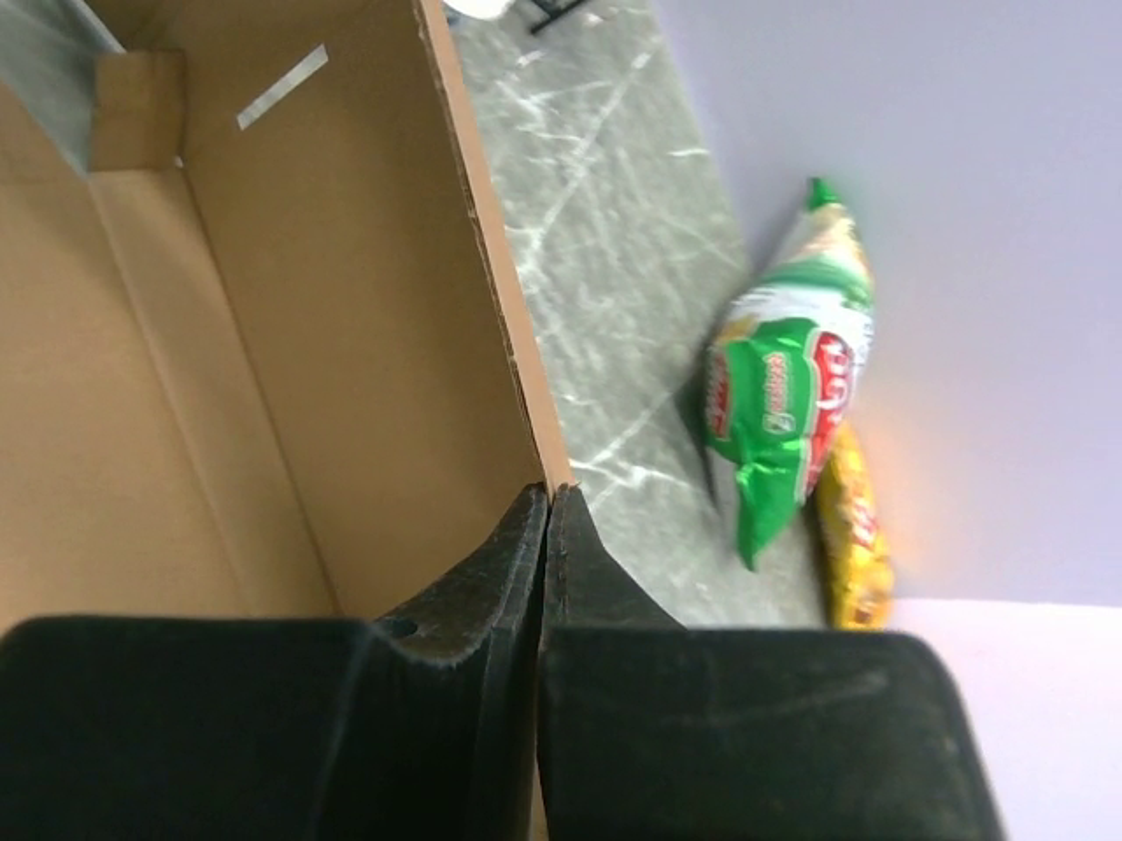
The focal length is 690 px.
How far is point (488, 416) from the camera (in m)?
0.164
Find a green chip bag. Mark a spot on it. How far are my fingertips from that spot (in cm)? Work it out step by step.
Where the fingertips would meet: at (549, 502), depth ≈ 14.9 cm
Green chip bag: at (789, 351), depth ≈ 39.6 cm
Forward = object depth - fingertip depth = 39.6 - 14.9 = 24.7 cm
Right of the fingertips ≈ 12.9 cm
Down from the fingertips ≈ -5.6 cm
Total distance = √(forward² + right² + down²) = √(24.7² + 12.9² + (-5.6)²) = 28.4 cm
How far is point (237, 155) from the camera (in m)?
0.203
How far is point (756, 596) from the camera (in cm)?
53.1
